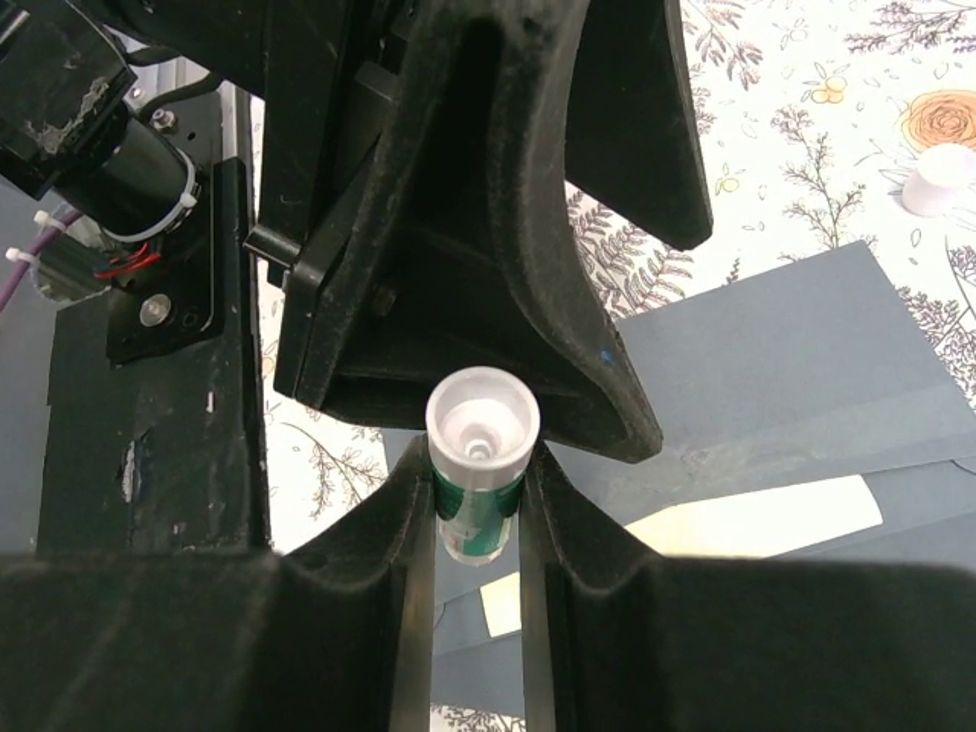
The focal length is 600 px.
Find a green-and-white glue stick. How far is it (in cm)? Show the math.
Location: (482, 427)
Edge pixels: (432, 465), (526, 465)
Size in pixels = 526 − 432 = 94 px
Actual size ≈ 1.7 cm
Distance = focal length × actual size ÷ size in pixels = 600 × 1.7 ÷ 94 = 10.9 cm
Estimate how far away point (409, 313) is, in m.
0.11
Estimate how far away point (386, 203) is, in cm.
6.8
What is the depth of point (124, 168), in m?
0.31
